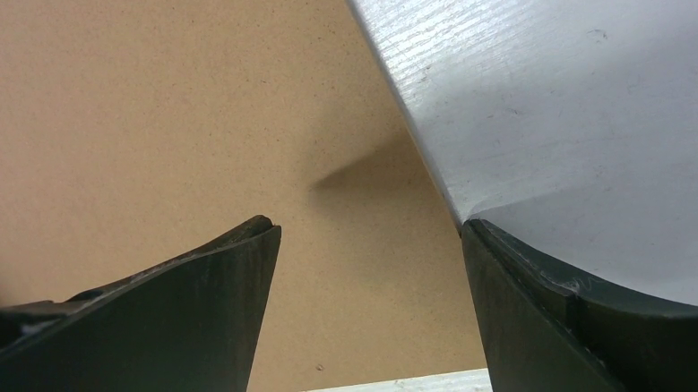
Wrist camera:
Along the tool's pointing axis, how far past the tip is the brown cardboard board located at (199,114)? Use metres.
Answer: 0.055 m
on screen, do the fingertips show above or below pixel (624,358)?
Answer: Above
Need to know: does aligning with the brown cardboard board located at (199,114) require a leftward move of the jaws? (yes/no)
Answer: Yes
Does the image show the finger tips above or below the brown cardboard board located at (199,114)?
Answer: Below
